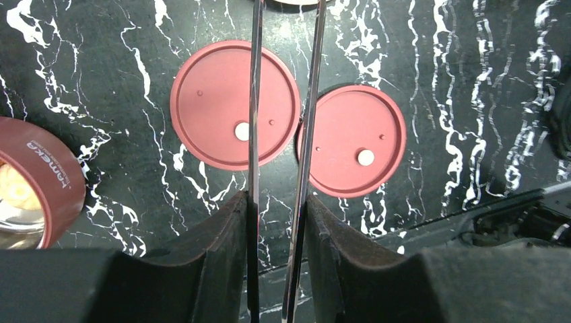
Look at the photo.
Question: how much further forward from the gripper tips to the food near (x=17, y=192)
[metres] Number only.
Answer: 0.08

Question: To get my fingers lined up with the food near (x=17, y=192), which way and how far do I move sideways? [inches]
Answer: 10 to the left

